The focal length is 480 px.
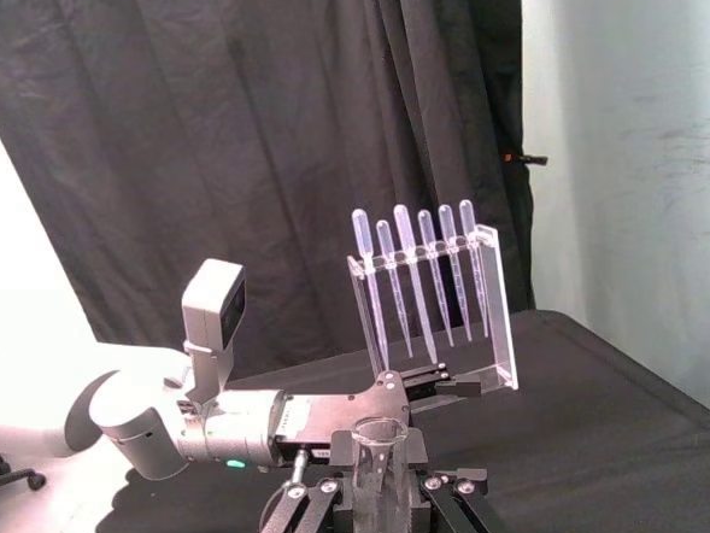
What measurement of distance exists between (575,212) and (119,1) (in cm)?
119.3

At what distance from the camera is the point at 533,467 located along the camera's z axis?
1.394ft

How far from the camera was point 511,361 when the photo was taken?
0.534 m

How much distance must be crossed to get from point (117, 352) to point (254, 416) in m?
0.163

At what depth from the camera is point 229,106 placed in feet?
3.704

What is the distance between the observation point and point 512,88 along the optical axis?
3.391 ft

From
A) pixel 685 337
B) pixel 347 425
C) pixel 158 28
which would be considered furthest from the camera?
pixel 158 28

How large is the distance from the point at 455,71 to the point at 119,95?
0.839 metres

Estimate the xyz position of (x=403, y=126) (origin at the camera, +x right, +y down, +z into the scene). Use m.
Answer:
(0.095, -0.278, 0.947)

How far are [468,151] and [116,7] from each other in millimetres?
903

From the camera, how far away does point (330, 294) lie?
122.6cm

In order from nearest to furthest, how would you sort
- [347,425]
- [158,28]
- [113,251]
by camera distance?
[347,425]
[158,28]
[113,251]

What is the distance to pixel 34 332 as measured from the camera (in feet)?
5.802

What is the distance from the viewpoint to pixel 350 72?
1.045 metres

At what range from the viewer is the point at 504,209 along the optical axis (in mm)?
855

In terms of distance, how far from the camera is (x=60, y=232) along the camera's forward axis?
1.287m

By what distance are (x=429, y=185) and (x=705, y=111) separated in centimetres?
44.7

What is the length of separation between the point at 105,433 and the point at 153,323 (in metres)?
1.046

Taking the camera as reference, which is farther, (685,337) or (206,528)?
(685,337)

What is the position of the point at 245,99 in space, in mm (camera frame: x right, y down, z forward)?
(-259, -393, 1119)

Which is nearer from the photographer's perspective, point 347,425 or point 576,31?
point 347,425

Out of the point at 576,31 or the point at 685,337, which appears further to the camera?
the point at 576,31

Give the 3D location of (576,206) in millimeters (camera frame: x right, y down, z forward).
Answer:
(539, -145, 1161)
